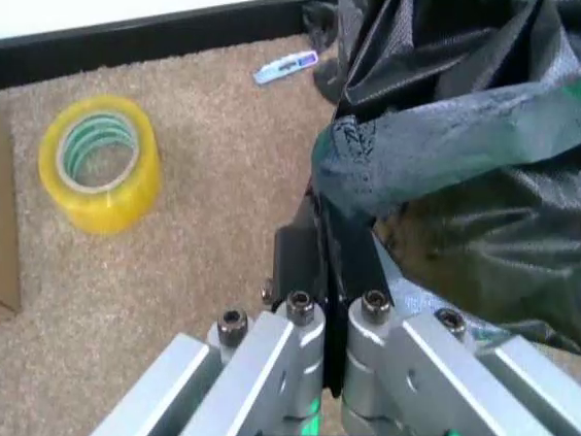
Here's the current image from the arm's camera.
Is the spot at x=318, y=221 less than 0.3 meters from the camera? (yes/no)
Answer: Yes.
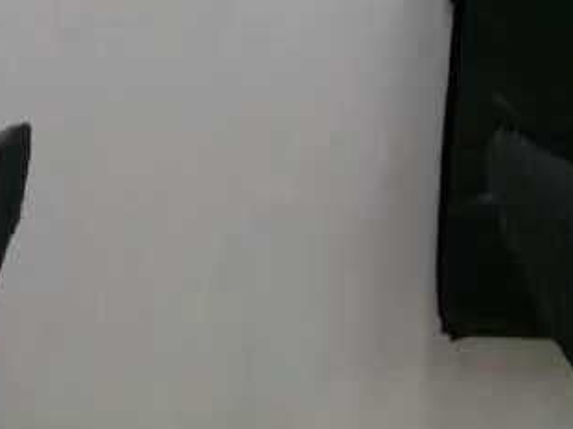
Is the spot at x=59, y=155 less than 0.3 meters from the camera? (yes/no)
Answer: No.
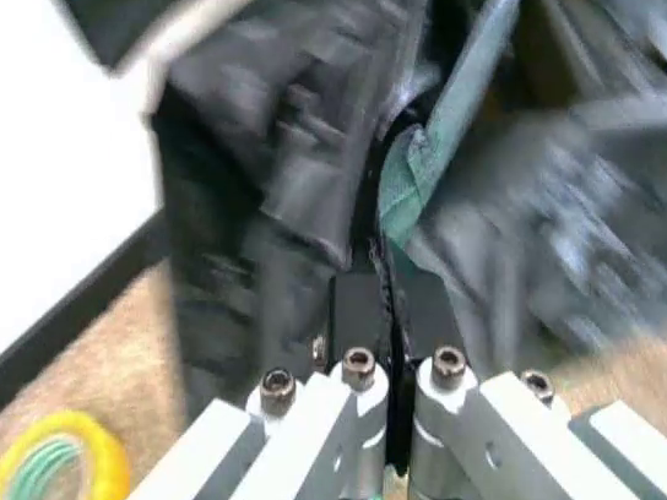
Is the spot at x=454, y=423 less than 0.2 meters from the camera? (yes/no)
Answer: Yes.
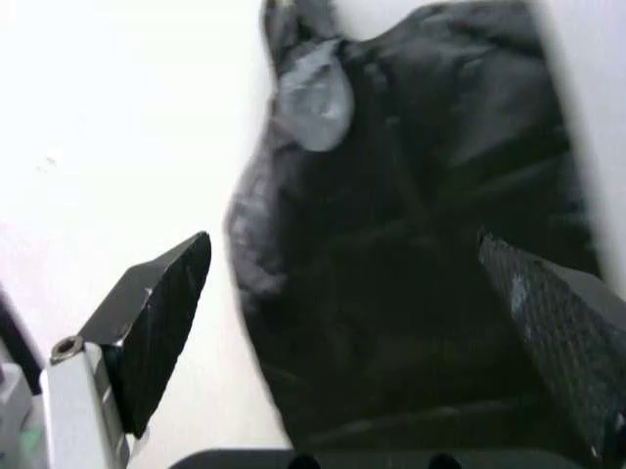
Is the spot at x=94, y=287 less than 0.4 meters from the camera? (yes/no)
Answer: No.
